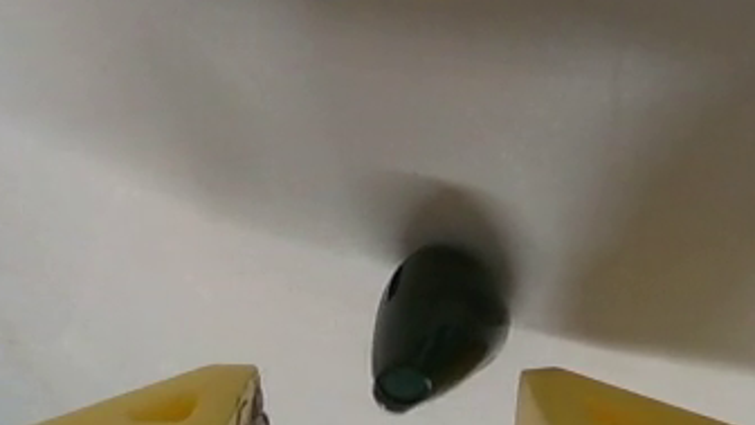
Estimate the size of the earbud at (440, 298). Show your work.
True size ≈ 1.5 cm
Edge pixels: (440, 243), (440, 394)
Apparent size = 394 - 243 = 151 px
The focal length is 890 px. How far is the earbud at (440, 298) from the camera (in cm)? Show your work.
Depth = focal length × true size / apparent size = 890 × 1.5 / 151 = 8.8 cm
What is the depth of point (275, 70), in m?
0.086
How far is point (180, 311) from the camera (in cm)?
12.0
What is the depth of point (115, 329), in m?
0.129
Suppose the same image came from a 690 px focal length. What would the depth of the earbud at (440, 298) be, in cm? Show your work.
Depth = focal length × true size / apparent size = 690 × 1.5 / 151 = 6.9 cm
